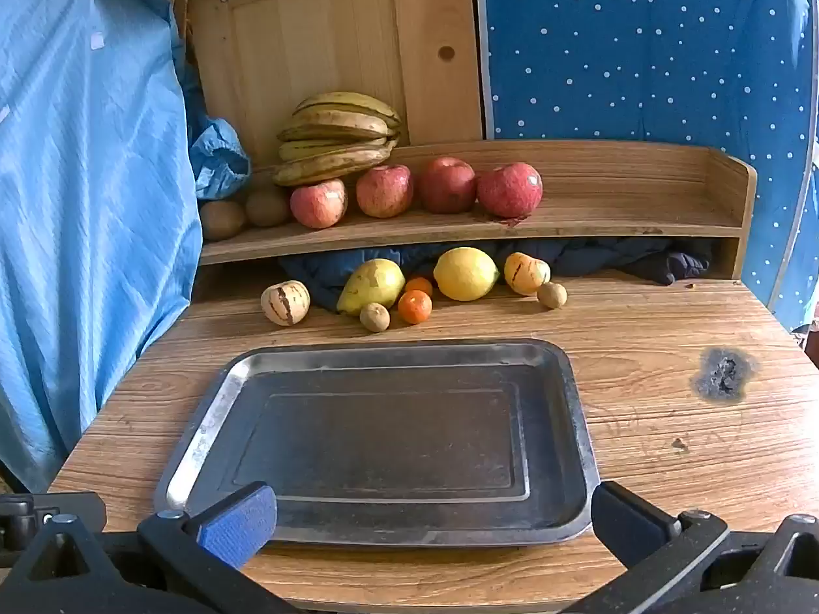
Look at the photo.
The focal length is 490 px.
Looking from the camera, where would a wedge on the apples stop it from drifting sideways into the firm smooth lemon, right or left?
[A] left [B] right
B
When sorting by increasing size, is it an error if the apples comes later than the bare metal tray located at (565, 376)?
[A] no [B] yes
B
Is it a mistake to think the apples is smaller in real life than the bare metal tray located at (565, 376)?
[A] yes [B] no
B
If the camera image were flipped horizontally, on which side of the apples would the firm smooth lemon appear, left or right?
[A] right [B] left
B
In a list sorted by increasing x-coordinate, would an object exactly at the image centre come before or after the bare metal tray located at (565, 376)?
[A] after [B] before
B
